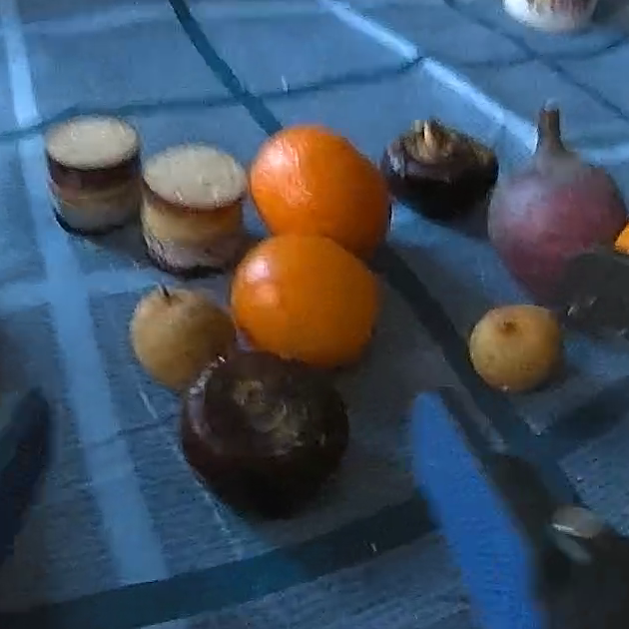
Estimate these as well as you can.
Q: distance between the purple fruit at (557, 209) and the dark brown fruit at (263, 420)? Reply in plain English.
That's roughly 4.3 inches.
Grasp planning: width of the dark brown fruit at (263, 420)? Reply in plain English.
1.4 inches
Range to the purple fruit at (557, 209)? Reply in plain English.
Estimated at 6.5 inches.
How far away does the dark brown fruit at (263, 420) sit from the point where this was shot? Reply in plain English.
Maybe 5.2 inches.
